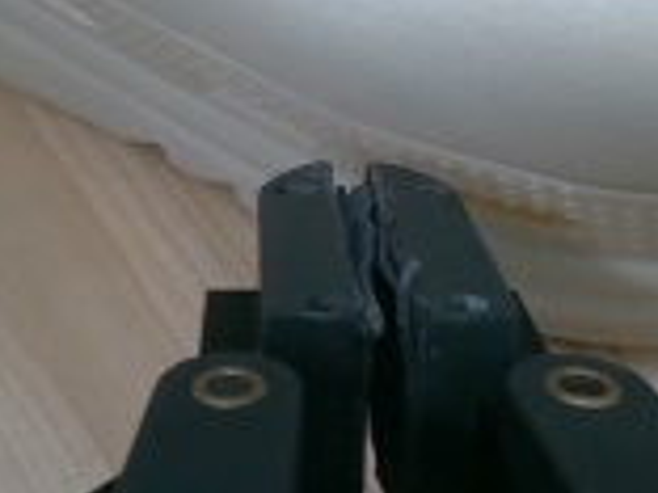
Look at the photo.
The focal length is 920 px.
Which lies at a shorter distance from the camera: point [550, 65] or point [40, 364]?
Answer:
point [550, 65]
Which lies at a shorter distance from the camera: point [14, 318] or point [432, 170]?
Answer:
point [432, 170]
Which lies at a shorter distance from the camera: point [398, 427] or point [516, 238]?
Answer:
point [398, 427]
